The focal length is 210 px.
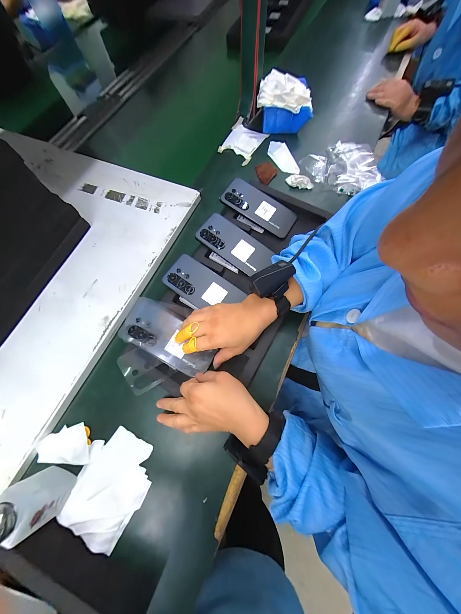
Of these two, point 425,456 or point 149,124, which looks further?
point 149,124

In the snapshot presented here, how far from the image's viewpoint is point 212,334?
310mm

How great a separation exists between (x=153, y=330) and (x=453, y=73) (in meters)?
1.019

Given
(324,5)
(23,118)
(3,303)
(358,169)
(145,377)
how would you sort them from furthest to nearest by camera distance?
(324,5) → (23,118) → (358,169) → (3,303) → (145,377)

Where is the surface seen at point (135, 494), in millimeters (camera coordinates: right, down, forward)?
(-150, 296, 324)

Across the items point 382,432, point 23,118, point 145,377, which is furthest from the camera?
point 23,118

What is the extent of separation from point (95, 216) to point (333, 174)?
23.86 inches

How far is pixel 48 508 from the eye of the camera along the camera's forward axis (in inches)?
11.50

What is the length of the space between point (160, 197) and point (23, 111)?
76.6 centimetres

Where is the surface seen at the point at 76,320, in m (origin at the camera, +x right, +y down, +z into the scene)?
(-0.307, 0.026, 0.410)

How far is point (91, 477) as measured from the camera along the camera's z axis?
0.330 metres

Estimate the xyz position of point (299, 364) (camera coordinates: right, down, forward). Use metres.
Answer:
(0.139, 0.116, 0.415)

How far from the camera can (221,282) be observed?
0.408m

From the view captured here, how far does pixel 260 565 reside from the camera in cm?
47.5

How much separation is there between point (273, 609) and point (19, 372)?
2.096ft

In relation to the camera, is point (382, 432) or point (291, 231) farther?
point (291, 231)

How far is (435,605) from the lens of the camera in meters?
0.129

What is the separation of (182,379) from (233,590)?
0.431 m

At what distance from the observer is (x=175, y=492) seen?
0.429 meters

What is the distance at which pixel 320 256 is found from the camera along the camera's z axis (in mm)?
329

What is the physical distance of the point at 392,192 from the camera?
0.258 metres

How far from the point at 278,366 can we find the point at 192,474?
1.107 ft
